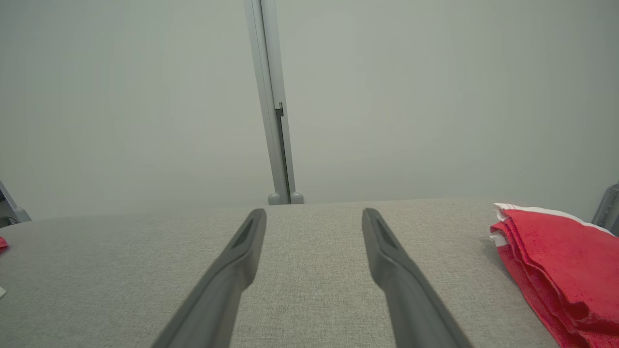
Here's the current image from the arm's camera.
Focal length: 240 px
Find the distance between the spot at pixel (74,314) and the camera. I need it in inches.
It's 8.4 inches away.
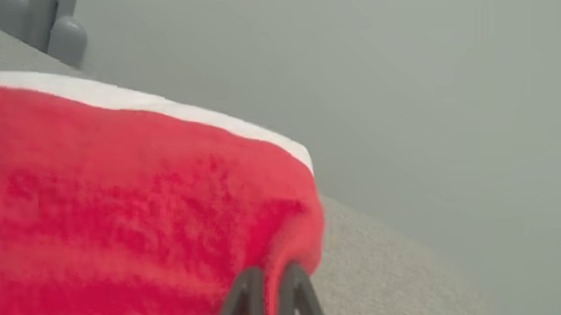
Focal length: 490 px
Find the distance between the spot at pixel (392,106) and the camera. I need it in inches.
It's 23.5 inches away.
